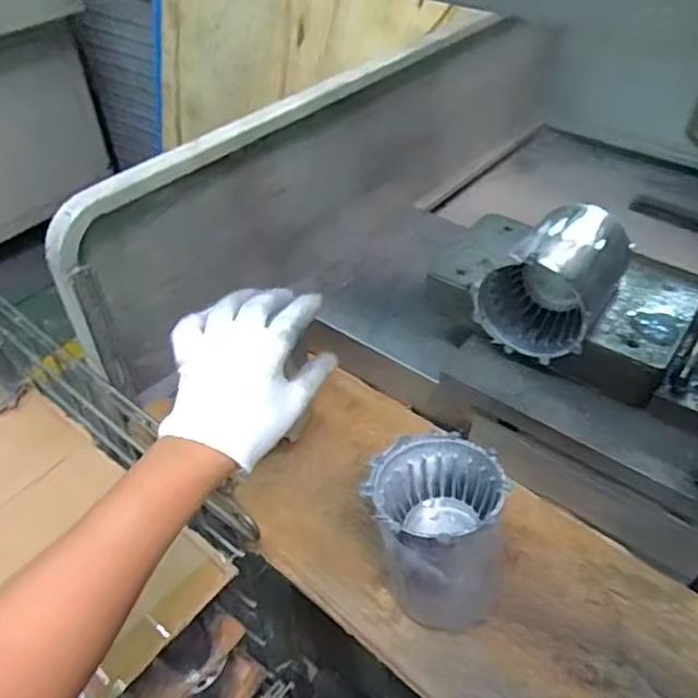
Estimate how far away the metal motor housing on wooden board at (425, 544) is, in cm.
46.0
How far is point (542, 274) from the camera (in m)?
0.480
